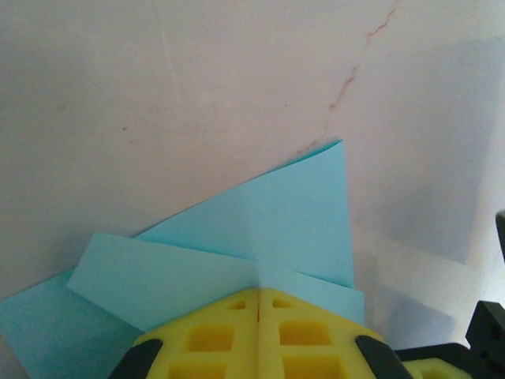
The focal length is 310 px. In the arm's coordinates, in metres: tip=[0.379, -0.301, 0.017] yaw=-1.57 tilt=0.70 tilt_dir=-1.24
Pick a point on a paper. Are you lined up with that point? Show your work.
Paper: at (277, 213)
Where the gripper would land, going straight down: (256, 303)
Gap right in the picture ≈ 0.007 m
Gap up in the picture ≈ 0.027 m
Picture right, in the arm's axes = (cos(yaw), sin(yaw)) = (cos(-1.57), sin(-1.57)) = (0.001, -1.000)
Picture up, in the arm's axes = (-sin(yaw), cos(yaw)) = (1.000, 0.001)
Move = gap right × picture right + gap up × picture up = 0.007 × (0.001, -1.000) + 0.027 × (1.000, 0.001) = (0.027, -0.007) m
Target = tip + move = (0.379, -0.301) + (0.027, -0.007) = (0.406, -0.308) m
Length of the move = √(0.027² + (-0.007)²) = 0.028 m
Lined up (within 0.02 m)? 0.028 ≥ 0.02, so no
